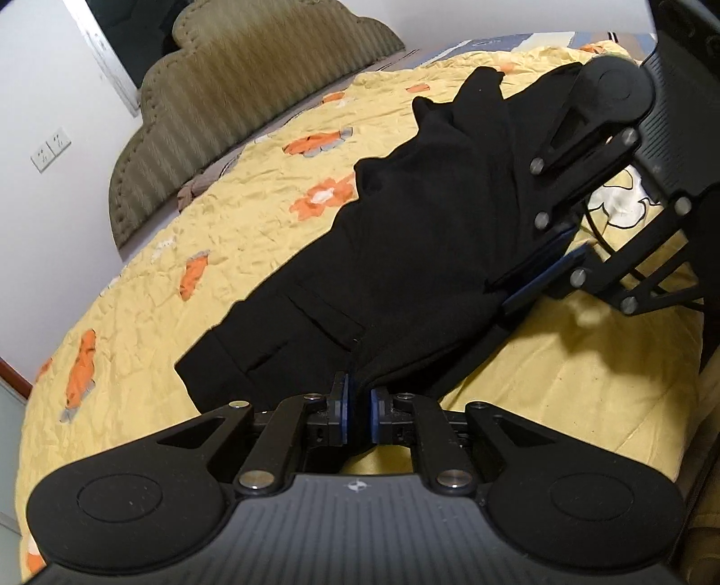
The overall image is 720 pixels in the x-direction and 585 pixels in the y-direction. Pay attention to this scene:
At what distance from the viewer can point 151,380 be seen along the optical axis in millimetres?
286

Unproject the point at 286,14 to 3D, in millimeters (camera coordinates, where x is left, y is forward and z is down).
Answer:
(364, 1264, -1491)

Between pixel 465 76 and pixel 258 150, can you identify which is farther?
pixel 258 150

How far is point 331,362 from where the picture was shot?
0.192 meters

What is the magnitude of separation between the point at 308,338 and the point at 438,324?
0.087m

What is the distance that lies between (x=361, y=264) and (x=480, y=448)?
17.0cm

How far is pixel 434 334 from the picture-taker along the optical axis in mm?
154

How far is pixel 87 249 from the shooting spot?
1019mm

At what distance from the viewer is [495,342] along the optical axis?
0.518 feet

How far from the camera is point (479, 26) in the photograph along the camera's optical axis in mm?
1494

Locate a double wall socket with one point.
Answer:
(51,150)

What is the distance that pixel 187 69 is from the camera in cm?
106.3

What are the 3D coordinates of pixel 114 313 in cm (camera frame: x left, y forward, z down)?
(41.6, 47.4, 2.2)

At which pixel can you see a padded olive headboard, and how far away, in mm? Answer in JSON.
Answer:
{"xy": [251, 81], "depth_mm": 1280}

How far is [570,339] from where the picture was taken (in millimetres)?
146

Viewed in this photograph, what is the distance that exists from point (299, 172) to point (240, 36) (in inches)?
51.30

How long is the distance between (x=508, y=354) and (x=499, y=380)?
1.5 centimetres

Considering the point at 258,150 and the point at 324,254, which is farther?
the point at 258,150

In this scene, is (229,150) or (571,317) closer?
(571,317)

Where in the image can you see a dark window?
(131,27)
